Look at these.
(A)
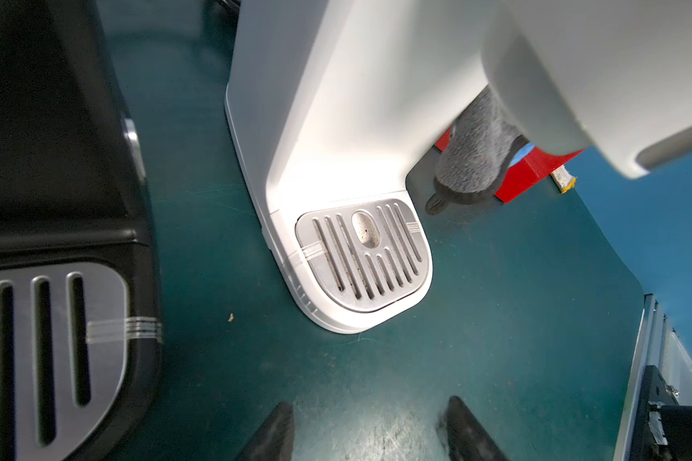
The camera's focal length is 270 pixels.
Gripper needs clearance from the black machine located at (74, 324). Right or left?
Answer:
right
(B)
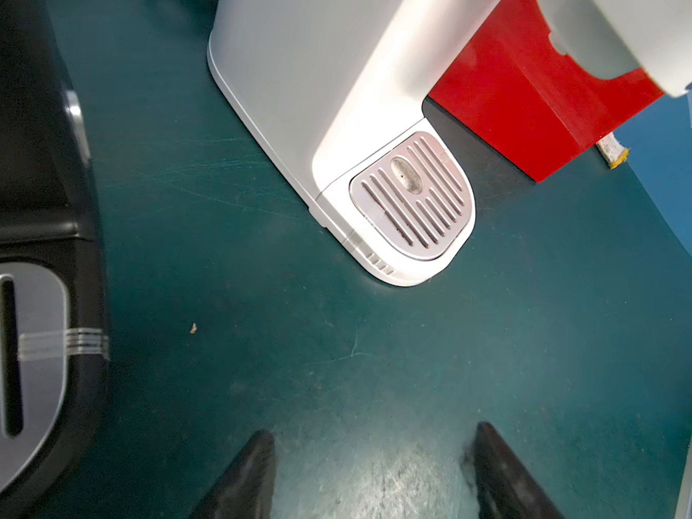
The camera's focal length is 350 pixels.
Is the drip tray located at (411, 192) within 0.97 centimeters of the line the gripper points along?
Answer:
no
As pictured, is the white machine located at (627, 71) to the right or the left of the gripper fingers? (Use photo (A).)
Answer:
right
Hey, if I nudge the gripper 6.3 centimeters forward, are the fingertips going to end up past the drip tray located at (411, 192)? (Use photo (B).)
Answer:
no
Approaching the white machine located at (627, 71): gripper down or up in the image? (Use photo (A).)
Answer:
up
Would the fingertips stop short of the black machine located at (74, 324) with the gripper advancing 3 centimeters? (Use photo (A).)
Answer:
no
